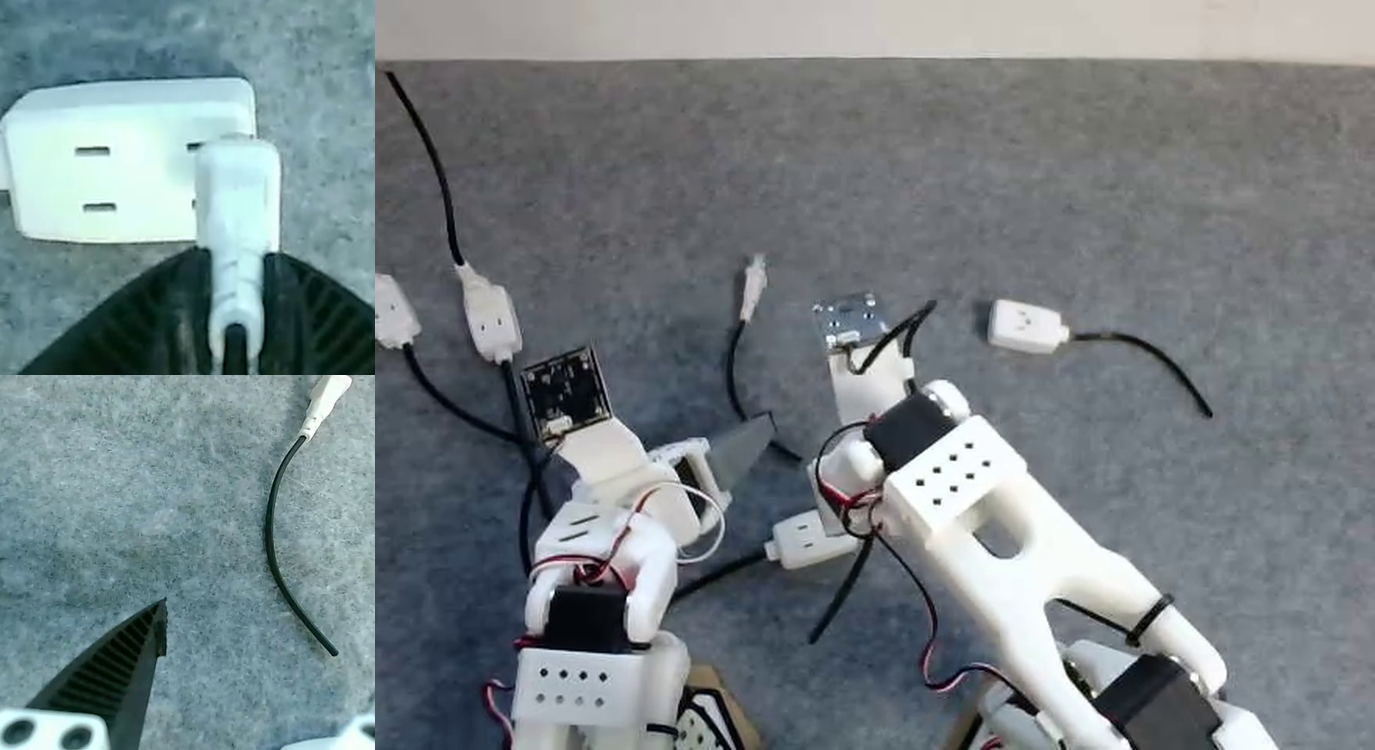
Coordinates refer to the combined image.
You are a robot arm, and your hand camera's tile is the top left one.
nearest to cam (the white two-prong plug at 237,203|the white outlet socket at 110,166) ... The white two-prong plug.
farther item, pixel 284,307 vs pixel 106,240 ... Pixel 106,240.
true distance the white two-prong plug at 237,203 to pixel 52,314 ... 80 millimeters.
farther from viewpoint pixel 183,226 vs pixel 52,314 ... Pixel 52,314.
